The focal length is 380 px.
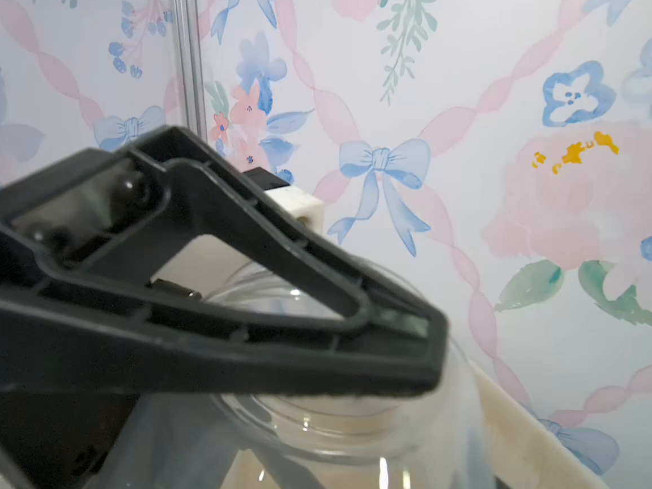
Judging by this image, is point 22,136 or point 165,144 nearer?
point 165,144

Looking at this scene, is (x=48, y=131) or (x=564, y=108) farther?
(x=48, y=131)

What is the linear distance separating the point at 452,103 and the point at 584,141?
15.0 centimetres

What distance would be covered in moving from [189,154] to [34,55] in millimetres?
625

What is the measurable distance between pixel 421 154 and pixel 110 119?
1.684 ft

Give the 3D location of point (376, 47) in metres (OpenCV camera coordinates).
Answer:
(0.066, -0.248, 0.550)

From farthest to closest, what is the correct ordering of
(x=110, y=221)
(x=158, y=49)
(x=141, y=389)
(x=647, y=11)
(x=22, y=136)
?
(x=158, y=49)
(x=22, y=136)
(x=647, y=11)
(x=110, y=221)
(x=141, y=389)

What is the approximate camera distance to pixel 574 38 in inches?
17.02

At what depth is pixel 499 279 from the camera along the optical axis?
52.3 cm

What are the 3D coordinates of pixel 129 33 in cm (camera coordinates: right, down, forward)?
(-33.4, -32.9, 64.5)

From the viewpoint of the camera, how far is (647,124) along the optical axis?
0.414 meters

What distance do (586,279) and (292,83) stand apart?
1.601 feet

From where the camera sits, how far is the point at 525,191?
0.485m

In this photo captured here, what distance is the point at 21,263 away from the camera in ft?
0.191

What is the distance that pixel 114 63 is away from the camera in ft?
2.070

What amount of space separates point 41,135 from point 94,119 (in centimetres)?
8.8

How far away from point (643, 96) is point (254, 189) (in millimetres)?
469

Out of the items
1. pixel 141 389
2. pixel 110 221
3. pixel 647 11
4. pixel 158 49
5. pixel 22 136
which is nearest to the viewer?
pixel 141 389

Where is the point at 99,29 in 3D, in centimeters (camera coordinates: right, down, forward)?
(-36.3, -31.7, 60.3)

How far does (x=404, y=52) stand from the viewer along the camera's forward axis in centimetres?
53.1

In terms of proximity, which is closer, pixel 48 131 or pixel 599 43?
pixel 599 43

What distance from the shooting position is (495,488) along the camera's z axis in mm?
83

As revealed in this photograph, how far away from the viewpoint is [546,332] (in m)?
0.505
